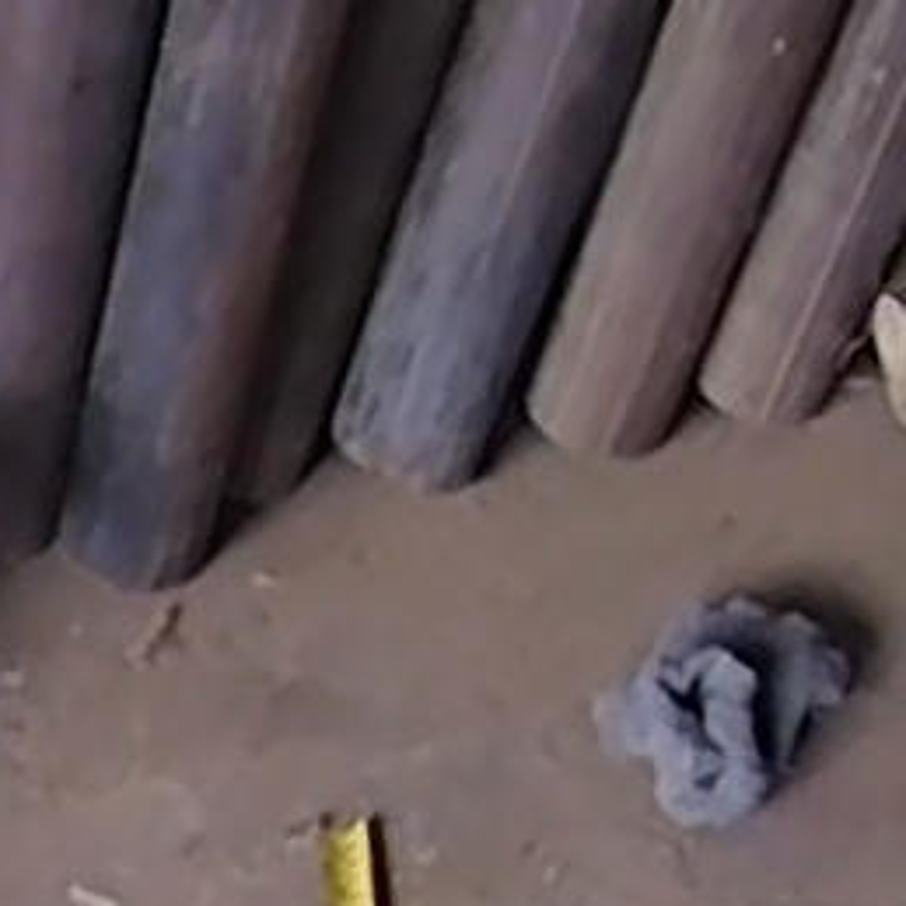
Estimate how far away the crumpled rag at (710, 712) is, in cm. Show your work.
Endpoints: (663, 812), (847, 634)
Physical span ≈ 11.4 cm
Span in the image = √((847 − 663)² + (812 − 634)²) = 256 px
Focal length ≈ 2400 px
Distance from the camera = focal length × physical span ÷ span in the image = 2400 × 11.4 ÷ 256 = 106.9 cm
